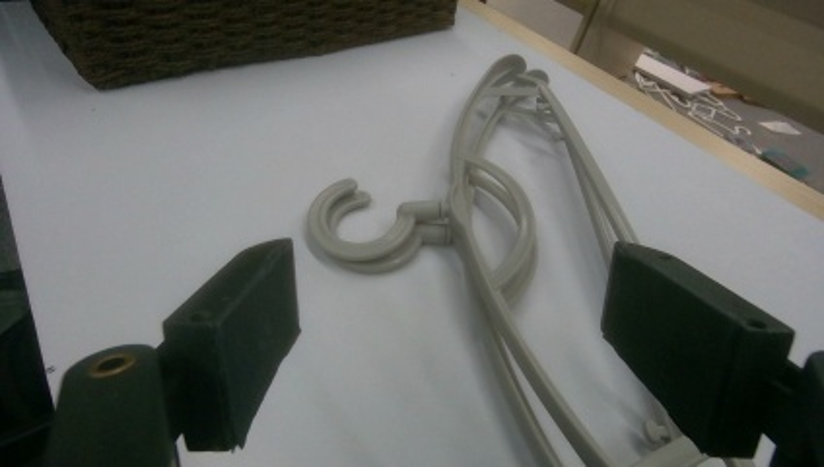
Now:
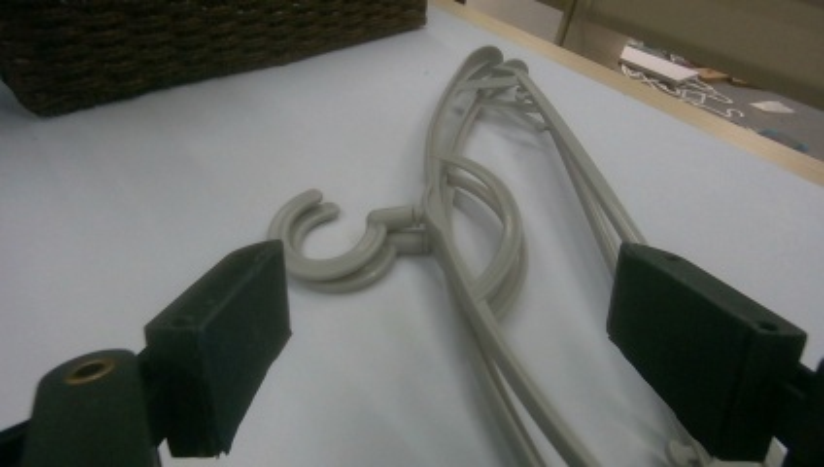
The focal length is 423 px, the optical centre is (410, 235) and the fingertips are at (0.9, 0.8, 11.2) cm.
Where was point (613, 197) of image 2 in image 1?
[617, 208]
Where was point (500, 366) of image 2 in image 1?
[510, 348]
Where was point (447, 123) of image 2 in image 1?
[472, 126]
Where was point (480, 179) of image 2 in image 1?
[500, 182]
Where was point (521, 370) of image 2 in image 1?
[529, 352]
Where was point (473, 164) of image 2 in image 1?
[493, 167]
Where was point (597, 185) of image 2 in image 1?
[604, 196]
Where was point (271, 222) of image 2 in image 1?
[310, 206]
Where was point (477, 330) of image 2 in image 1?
[491, 315]
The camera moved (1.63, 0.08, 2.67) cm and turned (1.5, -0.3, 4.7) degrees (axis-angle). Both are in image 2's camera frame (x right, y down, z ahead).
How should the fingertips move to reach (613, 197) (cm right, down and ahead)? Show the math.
In image 1: (617, 208)
Lens distortion: small
Without the rotation = (617, 208) rotated by (-1.5, 0.3, -4.7) degrees = (617, 202)
Parallax in y = 202 - 197 = 5 px, too small to triangulate
Depth ≈ 27.5 cm
Right of the camera = (x - centre x) × depth / focal length = (613 - 410) × 27.5 / 423 = 13.2 cm
Down from the camera = (y - centre y) × depth / focal length = (197 - 235) × 27.5 / 423 = -2.5 cm
Offset = (right, down, depth) - fingertips = (13.2, -2.5, 27.5) - (0.9, 0.8, 11.2) = (12.3, -3.3, 16.3) cm
Is that point where the fingertips would close? no
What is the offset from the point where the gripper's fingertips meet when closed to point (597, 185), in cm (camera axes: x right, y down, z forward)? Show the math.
In image 1: (604, 196)
Lens distortion: small
Without the rotation = (604, 196) rotated by (-1.5, 0.3, -4.7) degrees = (603, 191)
Parallax in x = 603 - 597 = 6 px, too small to triangulate
Depth ≈ 27.4 cm
Right of the camera = (x - centre x) × depth / focal length = (597 - 410) × 27.4 / 423 = 12.1 cm
Down from the camera = (y - centre y) × depth / focal length = (185 - 235) × 27.4 / 423 = -3.2 cm
Offset = (right, down, depth) - fingertips = (12.1, -3.2, 27.4) - (0.9, 0.8, 11.2) = (11.2, -4.0, 16.2) cm
Is that point where the fingertips would close? no
